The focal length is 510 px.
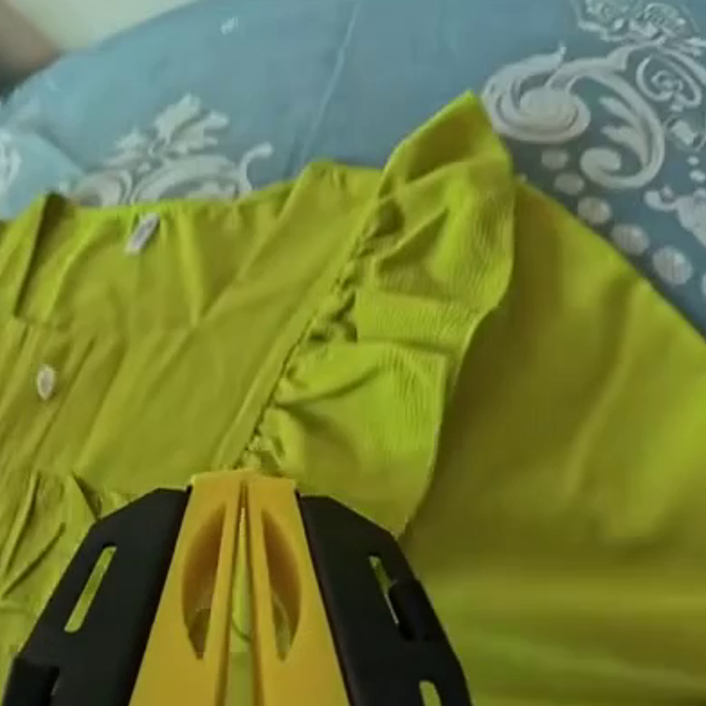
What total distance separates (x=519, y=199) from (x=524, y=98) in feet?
0.432

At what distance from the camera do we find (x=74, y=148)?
1.758 feet

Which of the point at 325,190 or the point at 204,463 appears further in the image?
the point at 325,190

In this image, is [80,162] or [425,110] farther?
[80,162]

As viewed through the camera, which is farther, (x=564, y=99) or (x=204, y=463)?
(x=564, y=99)

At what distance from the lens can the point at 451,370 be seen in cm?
21.0

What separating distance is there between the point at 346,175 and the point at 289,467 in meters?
0.203

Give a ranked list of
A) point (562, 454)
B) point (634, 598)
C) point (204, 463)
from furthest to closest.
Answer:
point (204, 463)
point (562, 454)
point (634, 598)

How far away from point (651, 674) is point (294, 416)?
0.609 feet

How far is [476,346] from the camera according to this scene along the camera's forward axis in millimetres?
229

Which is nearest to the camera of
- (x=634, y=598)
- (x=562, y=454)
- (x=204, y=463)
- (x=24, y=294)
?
(x=634, y=598)

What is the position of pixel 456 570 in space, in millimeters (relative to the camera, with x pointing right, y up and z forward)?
(42, -79, 180)

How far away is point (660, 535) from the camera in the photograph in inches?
6.65

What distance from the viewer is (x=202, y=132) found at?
1.447 ft

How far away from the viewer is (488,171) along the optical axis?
0.861 feet

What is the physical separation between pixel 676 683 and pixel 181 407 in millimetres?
265

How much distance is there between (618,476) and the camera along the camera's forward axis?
18.9 cm

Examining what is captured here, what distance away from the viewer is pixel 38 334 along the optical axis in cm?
35.9

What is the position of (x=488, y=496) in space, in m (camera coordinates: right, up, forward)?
(0.055, -0.054, 0.195)

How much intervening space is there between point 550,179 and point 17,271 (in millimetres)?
444

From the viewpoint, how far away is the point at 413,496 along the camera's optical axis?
19.3cm

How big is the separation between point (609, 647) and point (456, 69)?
393 mm

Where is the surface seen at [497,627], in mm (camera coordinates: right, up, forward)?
(56, -93, 161)
